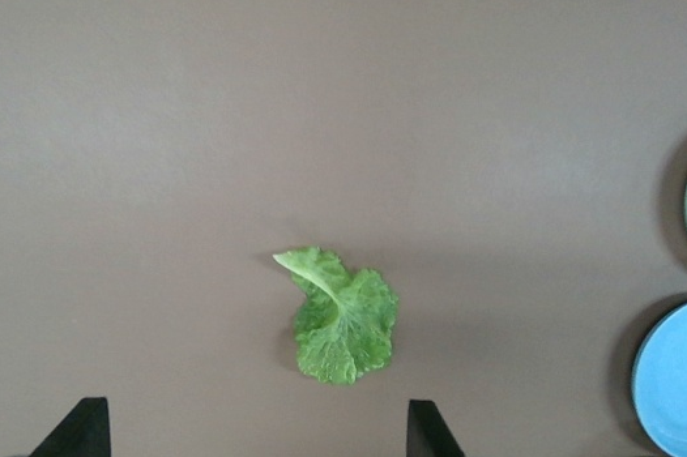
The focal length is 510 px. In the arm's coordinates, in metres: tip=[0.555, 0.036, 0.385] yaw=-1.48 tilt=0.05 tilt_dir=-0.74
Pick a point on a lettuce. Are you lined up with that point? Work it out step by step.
Lettuce: pixel (341, 317)
Where the gripper would land: (268, 276)
Gap right in the image ≈ 0.077 m
Gap up in the image ≈ -0.045 m
Image right, in the arm's axes = (cos(yaw), sin(yaw)) = (cos(-1.48), sin(-1.48)) = (0.091, -0.996)
Image up, in the arm's axes = (-sin(yaw), cos(yaw)) = (0.996, 0.091)
Move = gap right × image right + gap up × image up = 0.077 × (0.091, -0.996) + (-0.045) × (0.996, 0.091) = (-0.038, -0.081) m
New position = tip + move = (0.555, 0.036) + (-0.038, -0.081) = (0.517, -0.045) m
Distance to move = √((-0.038)² + (-0.081)²) = 0.089 m
Lined up (within 0.02 m)? 0.089 ≥ 0.02, so no
